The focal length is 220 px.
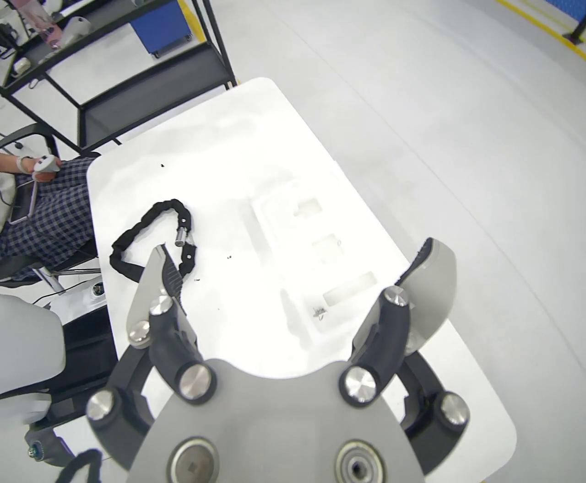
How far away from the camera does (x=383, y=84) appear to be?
4.453 ft

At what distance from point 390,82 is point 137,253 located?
1.69 m

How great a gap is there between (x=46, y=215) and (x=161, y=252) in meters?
0.80

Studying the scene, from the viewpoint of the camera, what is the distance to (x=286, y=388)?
0.191ft

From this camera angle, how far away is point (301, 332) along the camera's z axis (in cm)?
39.7

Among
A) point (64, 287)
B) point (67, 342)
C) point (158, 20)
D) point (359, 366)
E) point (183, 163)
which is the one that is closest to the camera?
point (359, 366)

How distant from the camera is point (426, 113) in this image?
1.24m

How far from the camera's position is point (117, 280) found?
1.553 ft

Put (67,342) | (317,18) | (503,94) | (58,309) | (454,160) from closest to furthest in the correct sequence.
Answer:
(67,342)
(58,309)
(454,160)
(503,94)
(317,18)

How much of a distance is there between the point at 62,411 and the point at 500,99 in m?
2.54

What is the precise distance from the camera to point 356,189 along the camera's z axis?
113.4cm

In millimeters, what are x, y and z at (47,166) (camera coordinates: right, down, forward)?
(-673, -186, 576)

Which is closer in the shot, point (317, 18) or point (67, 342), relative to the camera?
point (67, 342)

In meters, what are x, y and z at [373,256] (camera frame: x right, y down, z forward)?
(0.164, 0.046, 0.395)

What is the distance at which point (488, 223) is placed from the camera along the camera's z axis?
0.99 meters

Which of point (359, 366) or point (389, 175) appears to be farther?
point (389, 175)

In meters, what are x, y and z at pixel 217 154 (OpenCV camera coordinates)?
(-0.172, -0.198, 0.557)

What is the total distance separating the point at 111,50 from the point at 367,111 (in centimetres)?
255.1

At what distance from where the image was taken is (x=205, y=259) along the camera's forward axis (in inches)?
18.36

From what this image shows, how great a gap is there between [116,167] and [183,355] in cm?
70.6

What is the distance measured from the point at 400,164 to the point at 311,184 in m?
0.94

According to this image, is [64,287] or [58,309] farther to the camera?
[64,287]

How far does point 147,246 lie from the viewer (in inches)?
19.36
